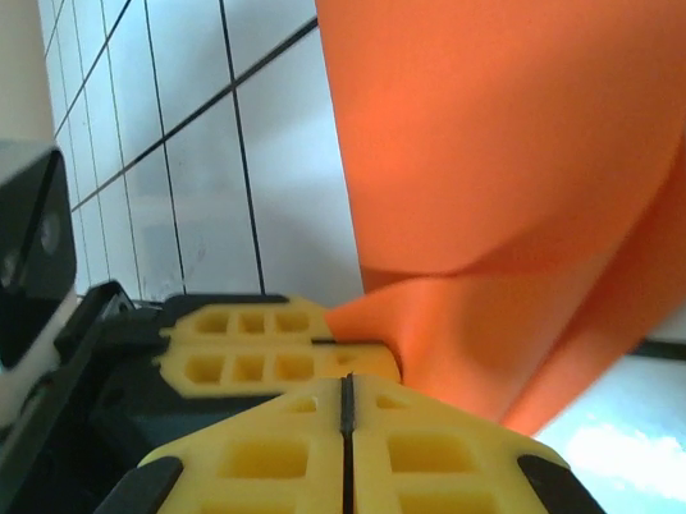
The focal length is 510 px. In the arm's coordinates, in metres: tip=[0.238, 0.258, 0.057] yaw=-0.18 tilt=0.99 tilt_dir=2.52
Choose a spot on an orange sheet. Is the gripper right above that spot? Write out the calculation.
Orange sheet: pixel (510, 45)
Spot straight below the gripper: (497, 351)
Offset right in the picture ≈ 0.002 m
Offset up in the picture ≈ 0.069 m
Picture right, in the arm's axes = (cos(yaw), sin(yaw)) = (cos(-0.18), sin(-0.18)) = (0.984, -0.179)
Picture up, in the arm's axes = (-sin(yaw), cos(yaw)) = (0.179, 0.984)
Move = offset right · picture right + offset up · picture up = 0.002 · (0.984, -0.179) + 0.069 · (0.179, 0.984) = (0.014, 0.068) m
Target = tip + move = (0.238, 0.258) + (0.014, 0.068) = (0.252, 0.326) m
Length of the move = √(0.014² + 0.068²) = 0.069 m
Lined up (within 0.02 m)? 0.069 ≥ 0.02, so no
